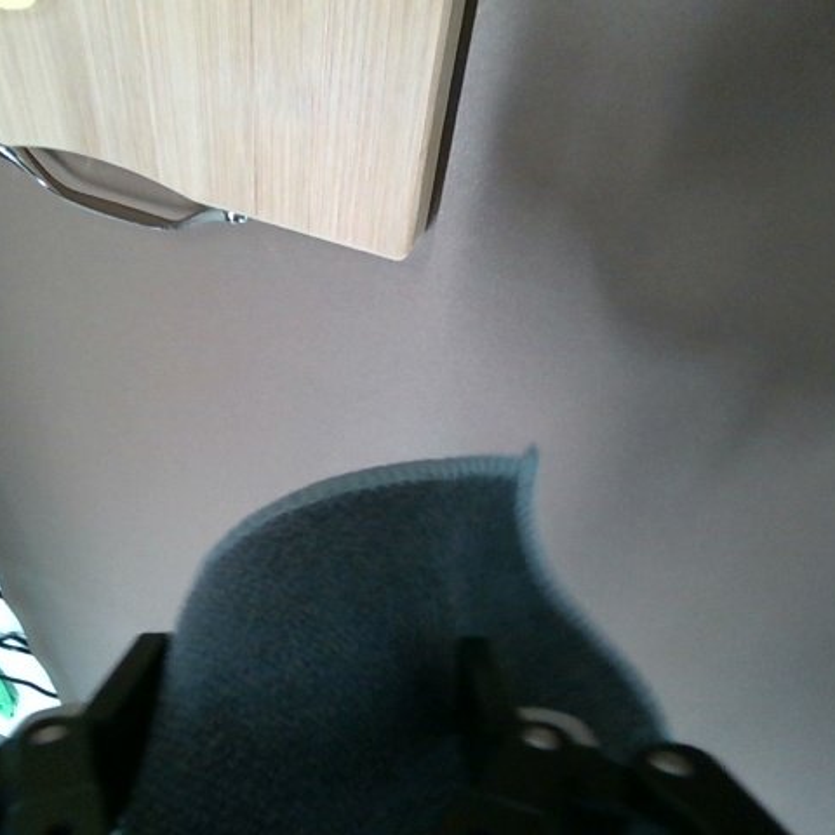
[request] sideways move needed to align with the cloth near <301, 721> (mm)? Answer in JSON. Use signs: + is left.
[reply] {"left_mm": 1}
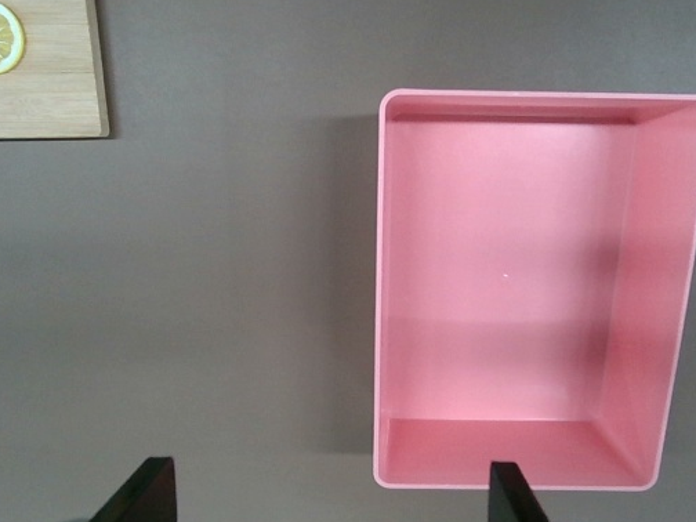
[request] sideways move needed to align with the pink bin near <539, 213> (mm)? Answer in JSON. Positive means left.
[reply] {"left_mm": -168}
